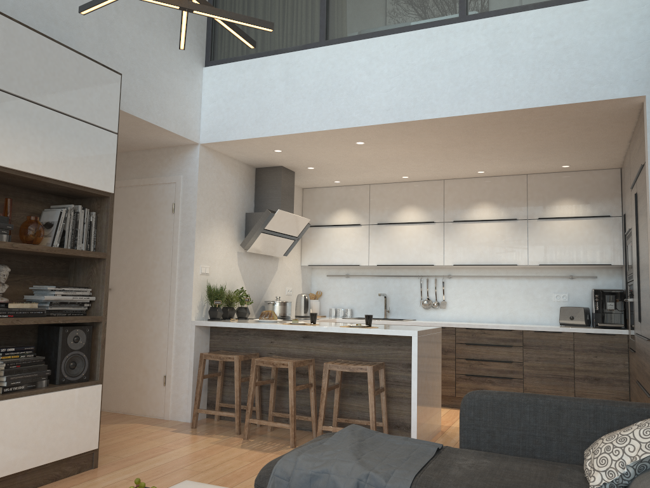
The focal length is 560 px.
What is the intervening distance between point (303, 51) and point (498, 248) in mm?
2853

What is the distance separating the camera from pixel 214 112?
495 centimetres

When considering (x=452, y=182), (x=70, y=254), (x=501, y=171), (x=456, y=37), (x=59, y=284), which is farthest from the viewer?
(x=452, y=182)

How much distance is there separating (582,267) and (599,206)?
2.23 ft

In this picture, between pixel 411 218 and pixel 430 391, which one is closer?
pixel 430 391

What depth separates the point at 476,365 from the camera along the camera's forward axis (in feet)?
18.3

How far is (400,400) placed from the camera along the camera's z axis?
168 inches

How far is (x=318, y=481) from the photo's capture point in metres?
2.13

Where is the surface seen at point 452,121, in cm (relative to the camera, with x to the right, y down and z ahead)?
(95, -91, 419)

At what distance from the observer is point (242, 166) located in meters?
5.63

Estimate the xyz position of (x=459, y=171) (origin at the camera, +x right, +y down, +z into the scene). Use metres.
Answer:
(1.38, -0.75, 5.78)

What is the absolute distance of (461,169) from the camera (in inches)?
225

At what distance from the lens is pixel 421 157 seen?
5.28 meters

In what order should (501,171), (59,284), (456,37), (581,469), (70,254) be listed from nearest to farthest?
(581,469)
(70,254)
(59,284)
(456,37)
(501,171)

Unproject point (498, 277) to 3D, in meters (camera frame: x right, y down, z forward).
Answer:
(1.88, 0.36, 6.10)

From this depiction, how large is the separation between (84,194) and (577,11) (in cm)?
347

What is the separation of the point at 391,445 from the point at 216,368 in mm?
2800

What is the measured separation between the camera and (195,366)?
189 inches

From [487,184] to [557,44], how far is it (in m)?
2.27

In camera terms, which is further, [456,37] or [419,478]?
[456,37]

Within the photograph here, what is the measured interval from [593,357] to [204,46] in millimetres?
4541

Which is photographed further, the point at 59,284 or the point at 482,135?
the point at 482,135

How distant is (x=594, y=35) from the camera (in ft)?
12.3
